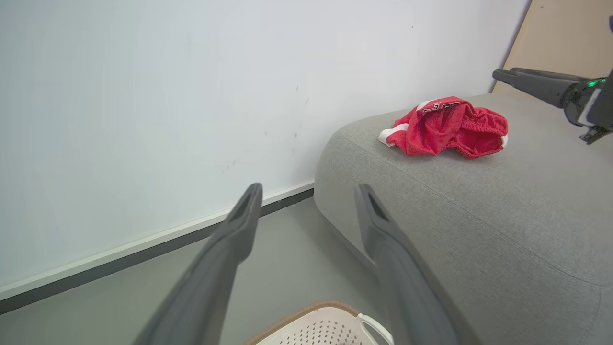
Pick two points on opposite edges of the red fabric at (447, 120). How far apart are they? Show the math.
Real span ≈ 8.7 cm
Opposite edges: (446, 148), (449, 96)
Span in pixels = sqrt((449 - 446)^2 + (148 - 96)^2) = 52 px
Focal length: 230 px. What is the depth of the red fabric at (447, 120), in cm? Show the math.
Distance = focal length * real span / span in pixels = 230 * 8.7 / 52 = 38.5 cm
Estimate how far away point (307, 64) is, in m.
0.557
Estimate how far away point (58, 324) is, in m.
0.423
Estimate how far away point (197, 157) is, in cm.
51.8
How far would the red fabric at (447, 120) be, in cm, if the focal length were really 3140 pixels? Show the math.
Distance = focal length * real span / span in pixels = 3140 * 8.7 / 52 = 525.3 cm
